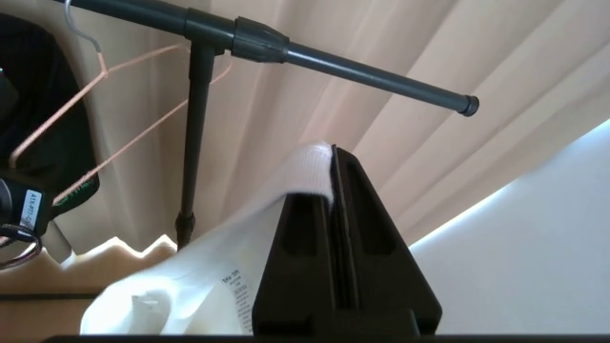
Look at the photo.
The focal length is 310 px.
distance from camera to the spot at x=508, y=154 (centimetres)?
89 centimetres.
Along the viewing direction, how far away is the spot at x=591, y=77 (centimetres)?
68 centimetres.
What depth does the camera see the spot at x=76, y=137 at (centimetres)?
57 centimetres.
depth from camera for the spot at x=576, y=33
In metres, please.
0.58 metres.
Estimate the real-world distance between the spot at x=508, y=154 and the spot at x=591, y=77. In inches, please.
11 inches.
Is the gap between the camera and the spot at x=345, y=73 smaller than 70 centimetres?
Yes.
